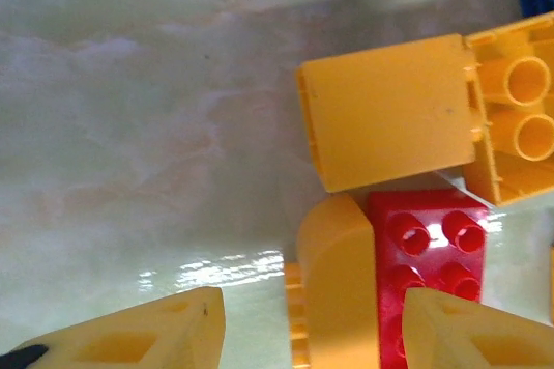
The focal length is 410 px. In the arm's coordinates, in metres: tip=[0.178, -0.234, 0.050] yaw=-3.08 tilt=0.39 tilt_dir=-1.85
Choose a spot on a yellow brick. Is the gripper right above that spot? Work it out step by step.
Yellow brick: at (334, 291)
Going straight down, the gripper lands at: (307, 263)
Error right in the image ≈ 0.006 m
Error up in the image ≈ -0.008 m
Image right, in the arm's axes = (cos(yaw), sin(yaw)) = (cos(-3.08), sin(-3.08)) = (-0.998, -0.062)
Image up, in the arm's axes = (-sin(yaw), cos(yaw)) = (0.062, -0.998)
Move = error right × image right + error up × image up = 0.006 × (-0.998, -0.062) + (-0.008) × (0.062, -0.998) = (-0.006, 0.008) m
New position = tip + move = (0.178, -0.234) + (-0.006, 0.008) = (0.172, -0.226) m
Distance to move = √((-0.006)² + 0.008²) = 0.010 m
Lined up (within 0.02 m)? 0.010 < 0.02, so yes
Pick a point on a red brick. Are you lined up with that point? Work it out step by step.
Red brick: at (433, 264)
Going straight down, the gripper lands at: (307, 263)
Error right in the image ≈ 0.039 m
Error up in the image ≈ -0.006 m
Image right, in the arm's axes = (cos(yaw), sin(yaw)) = (cos(-3.08), sin(-3.08)) = (-0.998, -0.062)
Image up, in the arm's axes = (-sin(yaw), cos(yaw)) = (0.062, -0.998)
Move = error right × image right + error up × image up = 0.039 × (-0.998, -0.062) + (-0.006) × (0.062, -0.998) = (-0.039, 0.004) m
New position = tip + move = (0.178, -0.234) + (-0.039, 0.004) = (0.139, -0.230) m
Distance to move = √((-0.039)² + 0.004²) = 0.039 m
Lined up (within 0.02 m)? 0.039 ≥ 0.02, so no
